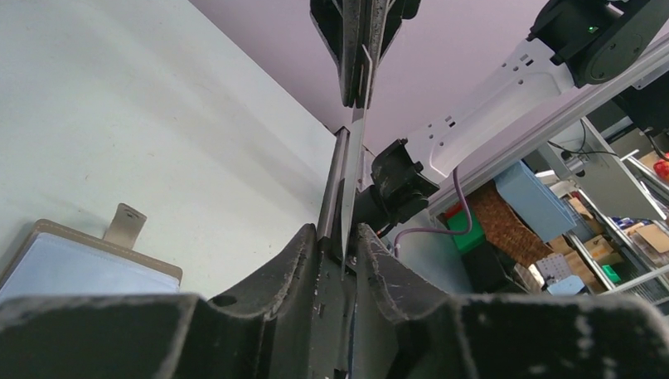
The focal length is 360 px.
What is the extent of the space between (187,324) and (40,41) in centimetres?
43.5

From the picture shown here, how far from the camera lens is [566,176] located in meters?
0.920

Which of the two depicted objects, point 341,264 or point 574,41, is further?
point 341,264

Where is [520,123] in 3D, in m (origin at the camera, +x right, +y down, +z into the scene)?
(0.414, -0.146, 0.784)

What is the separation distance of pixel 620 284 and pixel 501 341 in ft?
14.784

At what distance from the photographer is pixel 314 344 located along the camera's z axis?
35.4cm

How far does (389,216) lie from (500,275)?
0.390m

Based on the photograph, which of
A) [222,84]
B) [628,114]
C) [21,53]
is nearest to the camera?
[21,53]

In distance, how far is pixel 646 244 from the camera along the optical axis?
10.952 ft

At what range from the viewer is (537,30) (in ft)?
1.287

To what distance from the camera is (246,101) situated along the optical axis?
0.558 metres

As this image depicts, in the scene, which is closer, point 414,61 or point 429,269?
point 429,269

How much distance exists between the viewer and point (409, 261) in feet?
2.052

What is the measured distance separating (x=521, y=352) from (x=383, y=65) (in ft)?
2.457

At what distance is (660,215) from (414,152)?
0.824 metres

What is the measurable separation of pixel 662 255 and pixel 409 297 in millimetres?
4384

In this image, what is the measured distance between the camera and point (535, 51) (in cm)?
38.9

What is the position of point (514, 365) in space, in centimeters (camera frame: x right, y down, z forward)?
(1.5, 1.5, 3.0)

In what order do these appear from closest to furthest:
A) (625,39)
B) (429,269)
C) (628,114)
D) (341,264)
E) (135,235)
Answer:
(135,235) < (625,39) < (341,264) < (429,269) < (628,114)

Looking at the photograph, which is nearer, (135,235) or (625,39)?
(135,235)

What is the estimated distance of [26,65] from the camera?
1.027ft

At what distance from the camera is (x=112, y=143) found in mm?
328

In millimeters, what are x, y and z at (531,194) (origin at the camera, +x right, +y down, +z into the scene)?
(428, 11, 762)
